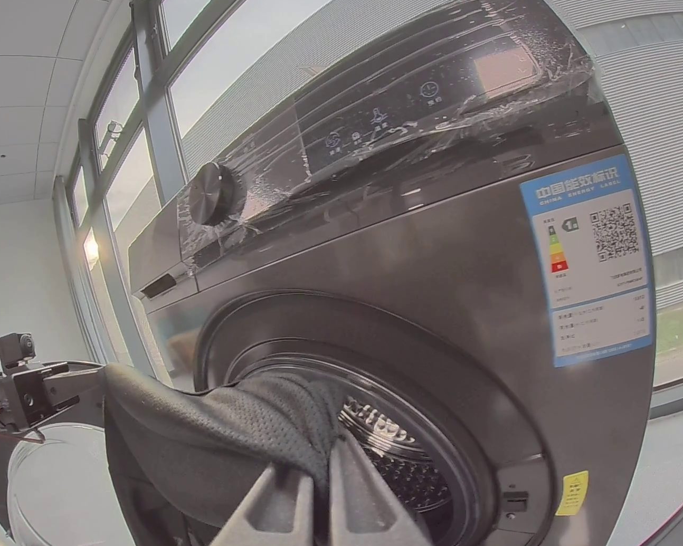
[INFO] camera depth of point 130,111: 1.47 m.
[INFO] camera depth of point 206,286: 0.28 m.
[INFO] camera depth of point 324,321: 0.22 m.
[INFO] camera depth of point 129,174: 1.64 m.
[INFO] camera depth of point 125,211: 1.75 m.
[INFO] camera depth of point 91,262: 2.33 m.
